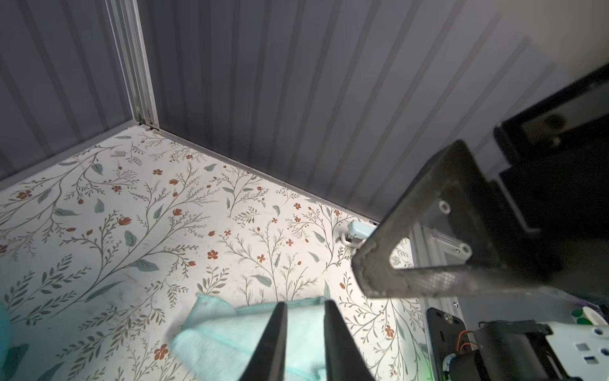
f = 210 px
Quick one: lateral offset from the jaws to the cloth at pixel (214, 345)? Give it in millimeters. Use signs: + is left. +108
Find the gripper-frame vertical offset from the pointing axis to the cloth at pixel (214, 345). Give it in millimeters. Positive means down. +183
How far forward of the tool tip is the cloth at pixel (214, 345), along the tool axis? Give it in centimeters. 8.7
